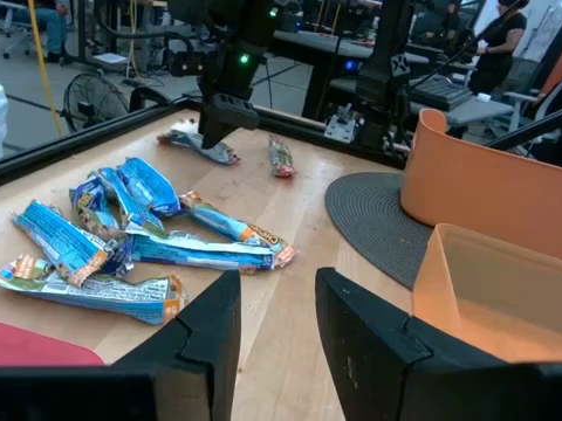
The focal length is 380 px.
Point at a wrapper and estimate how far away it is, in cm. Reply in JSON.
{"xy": [241, 232], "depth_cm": 36.0}
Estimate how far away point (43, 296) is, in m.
0.262
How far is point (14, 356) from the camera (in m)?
0.166
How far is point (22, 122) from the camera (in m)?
2.495
